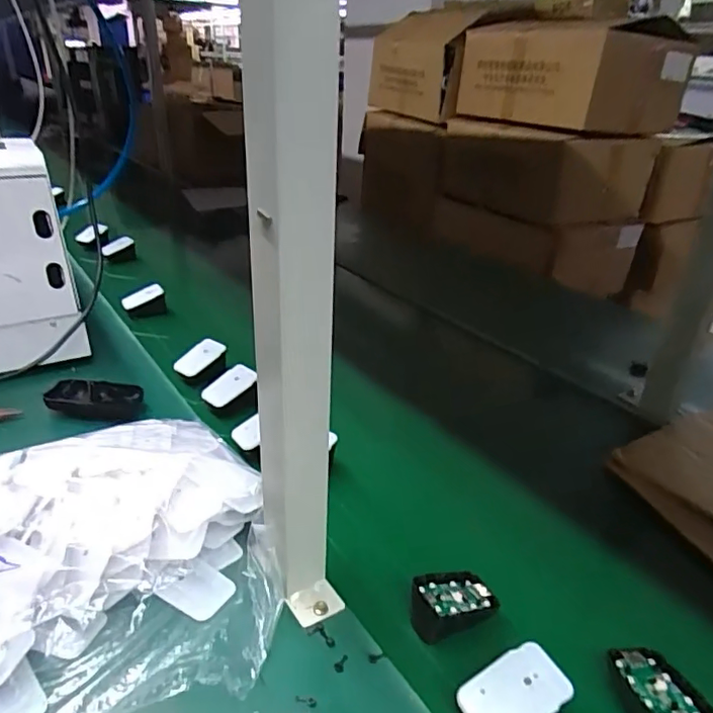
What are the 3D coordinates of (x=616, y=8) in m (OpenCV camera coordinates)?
(0.758, -1.009, 1.754)

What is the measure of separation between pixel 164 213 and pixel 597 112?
1.331 meters

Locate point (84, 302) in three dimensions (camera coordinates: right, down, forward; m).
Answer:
(-0.369, -0.071, 0.771)

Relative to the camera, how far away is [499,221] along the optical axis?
158.3cm

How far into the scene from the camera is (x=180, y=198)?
1.859 metres

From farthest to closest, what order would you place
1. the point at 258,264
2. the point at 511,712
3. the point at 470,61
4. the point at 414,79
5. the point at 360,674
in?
1. the point at 414,79
2. the point at 470,61
3. the point at 258,264
4. the point at 360,674
5. the point at 511,712

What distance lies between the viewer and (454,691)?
373mm

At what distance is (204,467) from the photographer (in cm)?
49.0

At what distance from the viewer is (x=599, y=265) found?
1704 millimetres

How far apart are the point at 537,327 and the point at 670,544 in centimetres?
104.2

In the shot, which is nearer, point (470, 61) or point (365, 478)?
point (365, 478)

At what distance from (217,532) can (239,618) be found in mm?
87

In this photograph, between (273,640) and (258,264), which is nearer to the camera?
(273,640)

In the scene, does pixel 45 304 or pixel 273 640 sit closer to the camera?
pixel 273 640

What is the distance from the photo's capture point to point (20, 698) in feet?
1.184

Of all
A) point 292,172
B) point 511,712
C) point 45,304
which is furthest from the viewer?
point 292,172

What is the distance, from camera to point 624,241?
64.85 inches

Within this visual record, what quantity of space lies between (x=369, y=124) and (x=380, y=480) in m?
1.793

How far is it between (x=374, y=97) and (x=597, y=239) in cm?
95.3

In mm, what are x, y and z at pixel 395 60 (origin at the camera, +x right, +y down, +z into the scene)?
(126, -951, 1917)

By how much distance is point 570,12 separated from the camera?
5.547ft

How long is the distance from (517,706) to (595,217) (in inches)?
60.32

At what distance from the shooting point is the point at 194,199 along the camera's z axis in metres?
1.858
